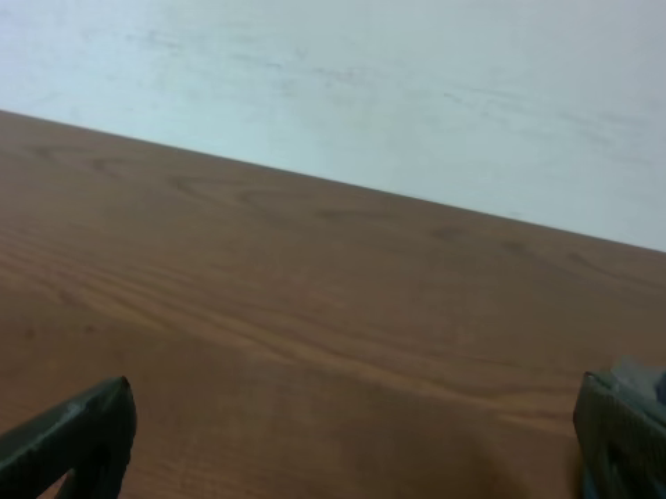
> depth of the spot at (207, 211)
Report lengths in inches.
20.0 inches
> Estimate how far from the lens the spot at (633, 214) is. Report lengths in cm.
54.0 centimetres
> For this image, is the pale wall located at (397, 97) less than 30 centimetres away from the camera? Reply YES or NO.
NO
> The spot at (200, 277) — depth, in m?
0.404 metres
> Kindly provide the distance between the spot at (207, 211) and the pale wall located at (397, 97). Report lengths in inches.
10.4 inches
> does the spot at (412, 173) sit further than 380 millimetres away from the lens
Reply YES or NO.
YES
